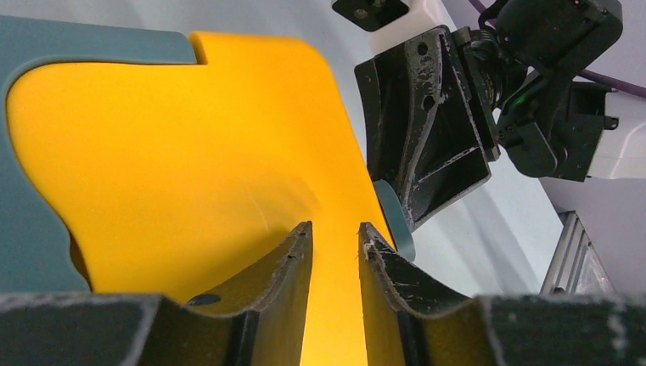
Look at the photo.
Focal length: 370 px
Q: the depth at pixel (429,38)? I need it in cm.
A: about 21 cm
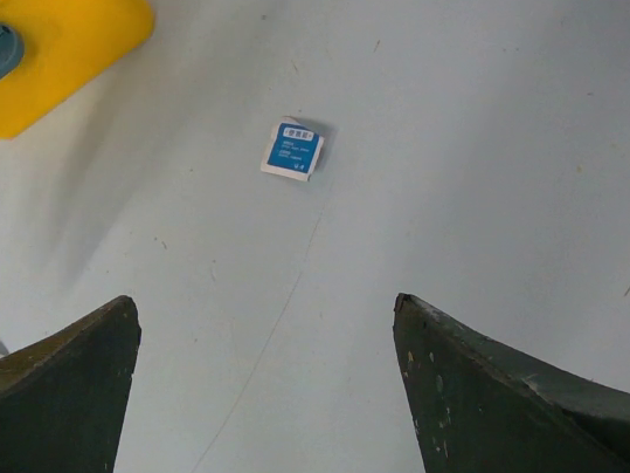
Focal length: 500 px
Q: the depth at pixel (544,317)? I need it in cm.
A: about 34 cm
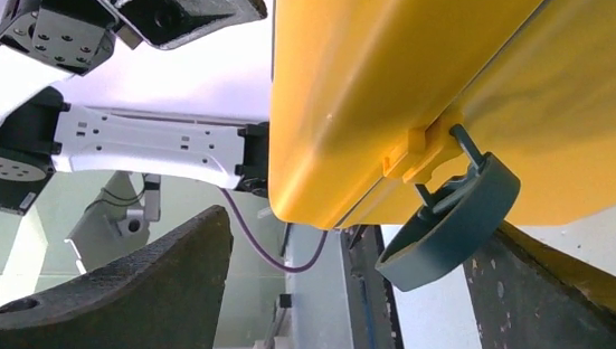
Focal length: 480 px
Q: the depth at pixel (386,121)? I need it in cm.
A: about 12 cm
